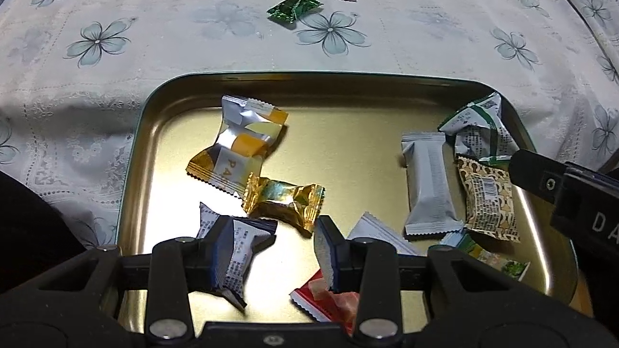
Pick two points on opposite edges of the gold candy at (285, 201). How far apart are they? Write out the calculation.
Actual size ≈ 5.2 cm
Endpoints: (245, 187), (319, 213)
Size in the image = sqrt((319 - 245)^2 + (213 - 187)^2) = 78 px
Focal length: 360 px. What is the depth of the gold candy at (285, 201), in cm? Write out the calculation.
Depth = focal length * actual size / size in the image = 360 * 5.2 / 78 = 24.0 cm
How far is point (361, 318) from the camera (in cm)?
6.4
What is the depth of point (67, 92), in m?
0.308
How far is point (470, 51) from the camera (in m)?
0.366
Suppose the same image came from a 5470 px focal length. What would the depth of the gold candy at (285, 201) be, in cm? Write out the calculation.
Depth = focal length * actual size / size in the image = 5470 * 5.2 / 78 = 364.7 cm
